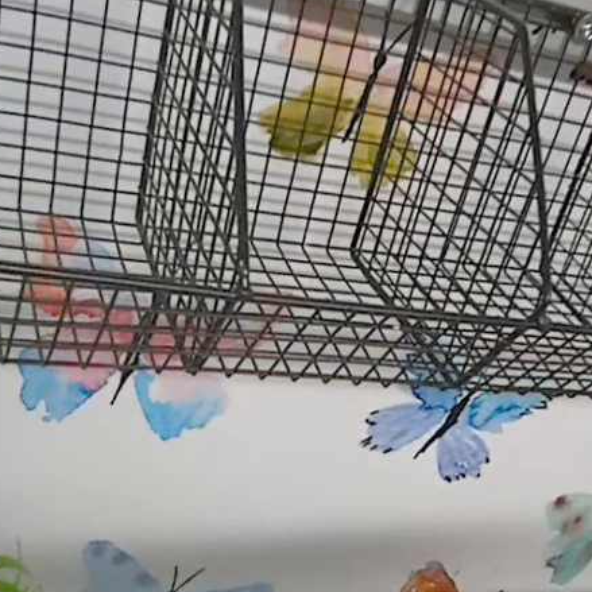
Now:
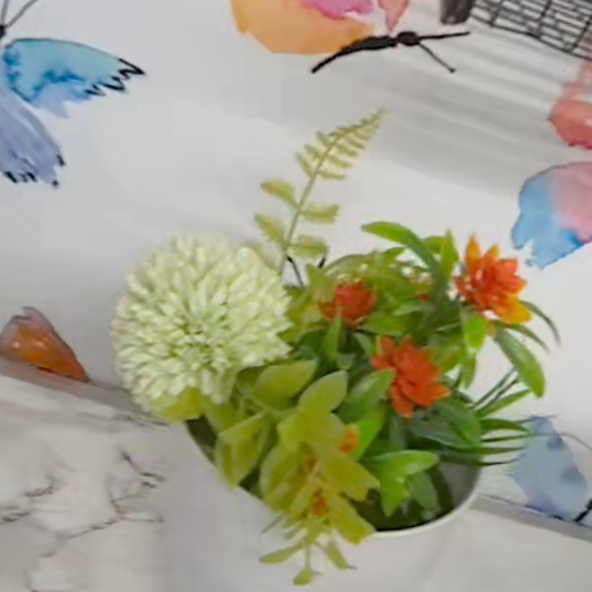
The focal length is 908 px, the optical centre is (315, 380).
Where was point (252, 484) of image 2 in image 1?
out of view
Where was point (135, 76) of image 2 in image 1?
out of view
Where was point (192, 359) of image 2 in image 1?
out of view
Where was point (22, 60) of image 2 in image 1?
out of view
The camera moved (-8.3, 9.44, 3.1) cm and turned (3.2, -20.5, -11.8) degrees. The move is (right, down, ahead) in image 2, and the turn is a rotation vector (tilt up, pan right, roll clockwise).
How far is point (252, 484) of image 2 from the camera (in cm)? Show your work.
In image 1: out of view, so can't triangulate
Depth ≈ 31.0 cm
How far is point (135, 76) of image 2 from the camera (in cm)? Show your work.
In image 1: out of view, so can't triangulate
Depth ≈ 45.0 cm
